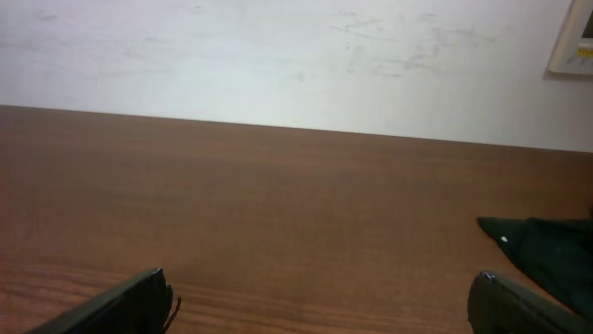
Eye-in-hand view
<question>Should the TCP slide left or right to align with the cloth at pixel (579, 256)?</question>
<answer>right</answer>
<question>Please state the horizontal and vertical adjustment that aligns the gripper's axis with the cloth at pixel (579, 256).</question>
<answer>right 27.5 centimeters; down 15.8 centimeters</answer>
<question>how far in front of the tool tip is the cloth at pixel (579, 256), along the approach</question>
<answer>20.2 centimeters</answer>
